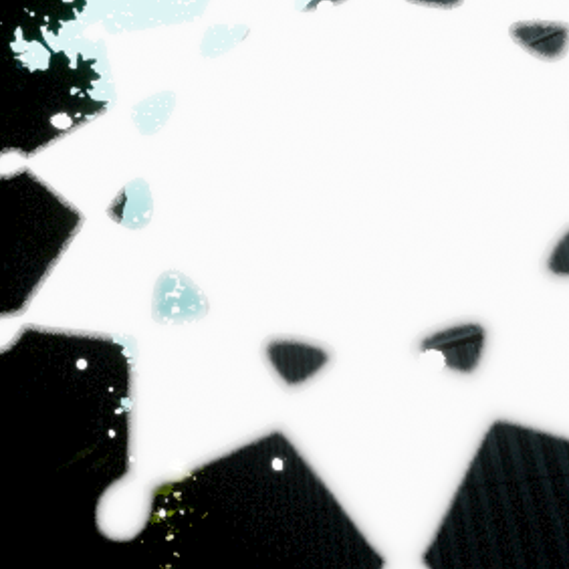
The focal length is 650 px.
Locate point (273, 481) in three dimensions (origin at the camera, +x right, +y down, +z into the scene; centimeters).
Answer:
(-20, 246, 858)

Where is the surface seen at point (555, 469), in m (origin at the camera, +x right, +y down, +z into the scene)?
(2.20, 1.50, 6.03)

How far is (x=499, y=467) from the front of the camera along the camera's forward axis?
249 inches

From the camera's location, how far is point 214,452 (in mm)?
10990

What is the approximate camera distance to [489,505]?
248 inches

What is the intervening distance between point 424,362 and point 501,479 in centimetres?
285

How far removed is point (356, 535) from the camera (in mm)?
7200

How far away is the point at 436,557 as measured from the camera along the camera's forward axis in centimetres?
646

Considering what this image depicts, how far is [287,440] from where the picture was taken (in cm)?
847

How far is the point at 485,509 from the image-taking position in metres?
6.30

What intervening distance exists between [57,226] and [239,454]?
6112mm

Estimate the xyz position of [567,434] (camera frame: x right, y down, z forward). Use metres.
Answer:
(2.31, 1.22, 6.05)

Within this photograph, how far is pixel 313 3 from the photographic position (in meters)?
10.2

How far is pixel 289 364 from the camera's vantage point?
875cm
